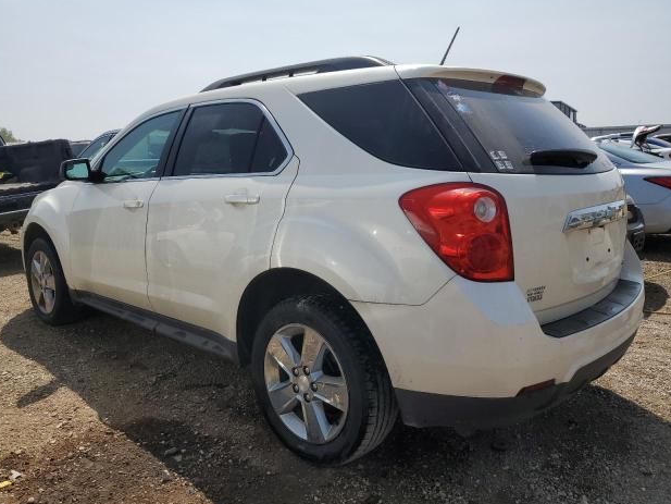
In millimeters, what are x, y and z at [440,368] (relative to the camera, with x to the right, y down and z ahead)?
(386, 425, 2012)

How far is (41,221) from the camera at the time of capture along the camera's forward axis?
4.29 metres

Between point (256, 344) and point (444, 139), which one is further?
point (256, 344)

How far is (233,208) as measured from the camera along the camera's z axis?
2691mm

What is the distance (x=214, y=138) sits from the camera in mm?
3035

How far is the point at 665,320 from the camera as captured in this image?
170 inches

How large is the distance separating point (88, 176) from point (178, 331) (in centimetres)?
141

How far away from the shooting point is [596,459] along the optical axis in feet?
8.38

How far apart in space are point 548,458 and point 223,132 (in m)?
2.32

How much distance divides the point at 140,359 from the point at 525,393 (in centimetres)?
278

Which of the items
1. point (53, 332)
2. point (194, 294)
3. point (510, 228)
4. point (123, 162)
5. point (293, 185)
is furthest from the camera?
point (53, 332)

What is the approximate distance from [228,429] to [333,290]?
112cm

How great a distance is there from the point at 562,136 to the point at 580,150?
0.38ft

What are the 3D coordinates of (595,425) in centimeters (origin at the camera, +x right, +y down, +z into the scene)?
(134, 89, 285)

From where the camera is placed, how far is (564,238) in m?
2.21

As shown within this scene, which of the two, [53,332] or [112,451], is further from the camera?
[53,332]

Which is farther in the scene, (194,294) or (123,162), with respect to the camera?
(123,162)

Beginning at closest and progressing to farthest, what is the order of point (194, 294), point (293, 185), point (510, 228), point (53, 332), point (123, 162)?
1. point (510, 228)
2. point (293, 185)
3. point (194, 294)
4. point (123, 162)
5. point (53, 332)

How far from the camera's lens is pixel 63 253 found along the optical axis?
4.08 metres

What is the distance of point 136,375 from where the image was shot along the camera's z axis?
3.62 meters

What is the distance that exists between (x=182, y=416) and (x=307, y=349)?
1.07 metres

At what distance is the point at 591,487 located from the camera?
7.76 ft

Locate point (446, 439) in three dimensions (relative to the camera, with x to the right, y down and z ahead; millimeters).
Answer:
(554, 934, 2751)
